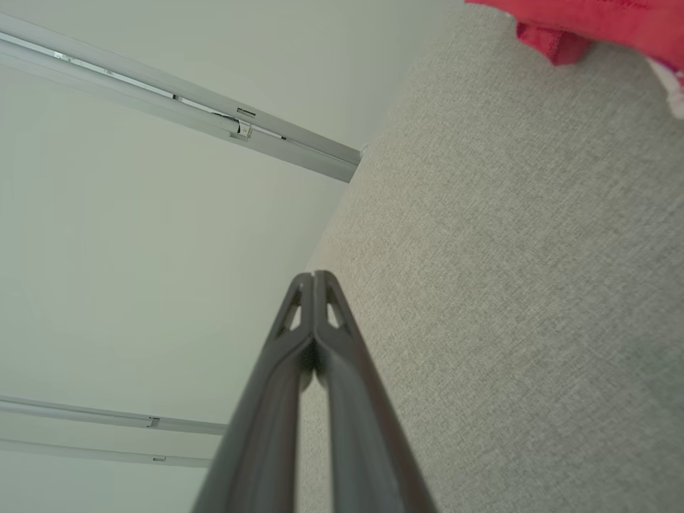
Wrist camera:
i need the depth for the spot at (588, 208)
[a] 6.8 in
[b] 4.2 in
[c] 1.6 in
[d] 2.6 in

a

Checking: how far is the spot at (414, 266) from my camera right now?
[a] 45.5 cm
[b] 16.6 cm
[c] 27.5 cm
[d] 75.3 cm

c

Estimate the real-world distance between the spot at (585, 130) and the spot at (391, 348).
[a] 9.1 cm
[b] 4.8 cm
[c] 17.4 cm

c

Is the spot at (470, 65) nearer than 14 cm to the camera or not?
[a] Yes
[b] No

b

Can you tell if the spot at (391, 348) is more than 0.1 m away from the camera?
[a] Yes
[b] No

a

